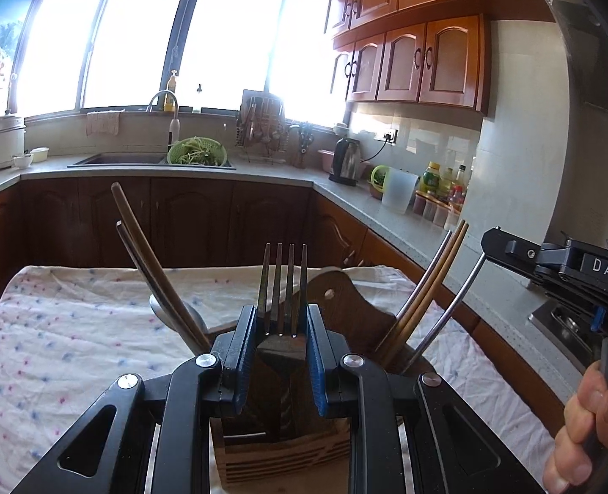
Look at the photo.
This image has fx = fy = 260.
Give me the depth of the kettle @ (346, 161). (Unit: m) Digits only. 1.245
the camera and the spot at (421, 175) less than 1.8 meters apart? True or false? True.
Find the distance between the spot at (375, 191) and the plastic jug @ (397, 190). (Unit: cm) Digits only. 16.6
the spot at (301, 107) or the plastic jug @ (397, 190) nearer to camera plastic jug @ (397, 190)
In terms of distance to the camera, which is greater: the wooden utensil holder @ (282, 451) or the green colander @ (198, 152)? green colander
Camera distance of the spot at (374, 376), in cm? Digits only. 7.2
